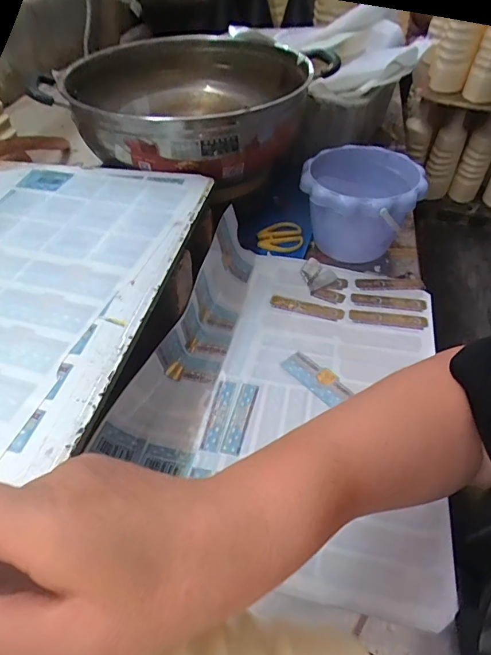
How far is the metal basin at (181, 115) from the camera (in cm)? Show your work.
Edges: (59, 73), (299, 128)
Physical size ≈ 34.2 cm
Size in the image = √((299 - 59)² + (128 - 73)²) = 246 px
Focal length ≈ 450 px
Depth = focal length · physical size / size in the image = 450 · 34.2 / 246 = 62.6 cm
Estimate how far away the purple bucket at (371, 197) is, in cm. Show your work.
Edges: (299, 185), (428, 185)
Physical size ≈ 17.9 cm
Size in the image = 428 - 299 = 129 px
Depth = focal length · physical size / size in the image = 450 · 17.9 / 129 = 62.4 cm
